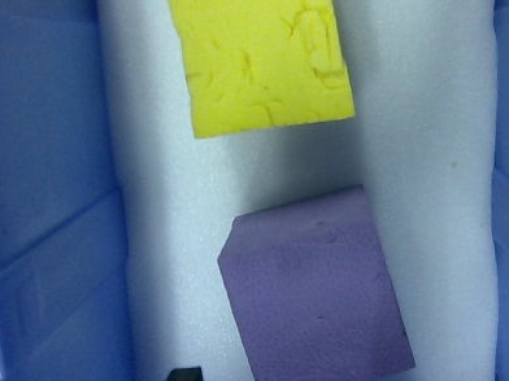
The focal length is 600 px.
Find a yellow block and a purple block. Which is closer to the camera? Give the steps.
Yellow block: at (251, 7), depth ≈ 19.9 cm
Purple block: at (309, 287), depth ≈ 21.9 cm
Comparison: 19.9 < 21.9
Answer: yellow block
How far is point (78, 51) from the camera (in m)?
0.233
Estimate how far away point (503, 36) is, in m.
0.250
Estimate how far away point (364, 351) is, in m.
0.224
